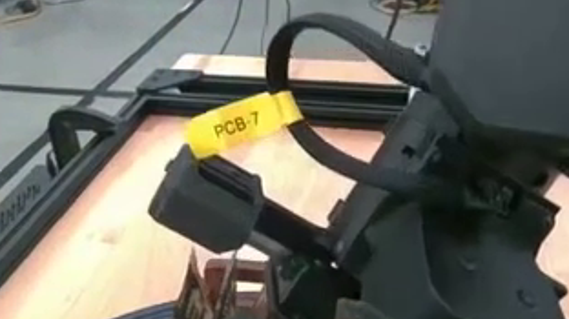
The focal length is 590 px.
What distance separates the surface at (x=367, y=121) from the camera?
It's 60.8 centimetres away.
What distance separates the surface at (x=57, y=70) from the camera?
It's 291.7 centimetres away.
What distance separates the surface at (x=252, y=270) from the camera?
It's 32.8 centimetres away.
What distance separates the surface at (x=163, y=133) from the camera?
It's 61.4 centimetres away.
